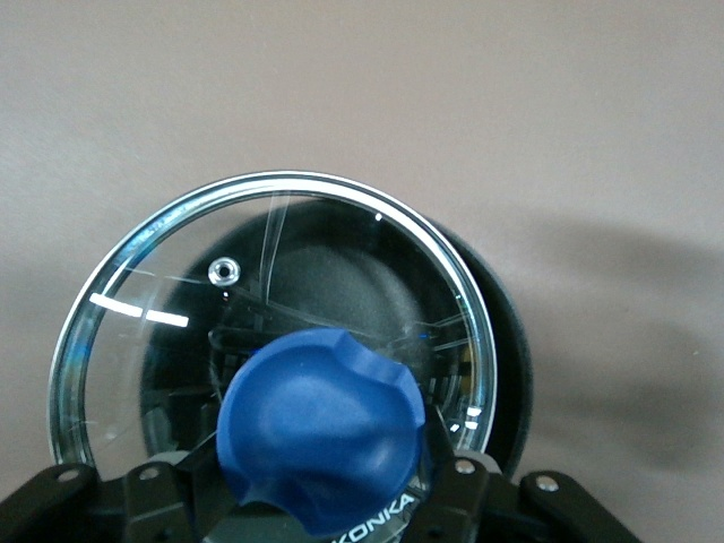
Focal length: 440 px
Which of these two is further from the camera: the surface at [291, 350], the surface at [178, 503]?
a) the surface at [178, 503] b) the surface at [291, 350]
b
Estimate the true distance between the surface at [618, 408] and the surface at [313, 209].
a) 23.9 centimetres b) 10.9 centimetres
a
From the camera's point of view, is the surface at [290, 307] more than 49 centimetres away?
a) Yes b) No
b
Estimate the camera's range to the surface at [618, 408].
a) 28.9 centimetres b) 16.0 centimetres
a
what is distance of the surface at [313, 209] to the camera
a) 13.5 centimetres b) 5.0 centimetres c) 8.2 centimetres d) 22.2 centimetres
d
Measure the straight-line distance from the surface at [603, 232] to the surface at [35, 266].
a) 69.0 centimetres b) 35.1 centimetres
b
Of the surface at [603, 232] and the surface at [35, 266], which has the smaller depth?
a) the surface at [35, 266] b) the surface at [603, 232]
a
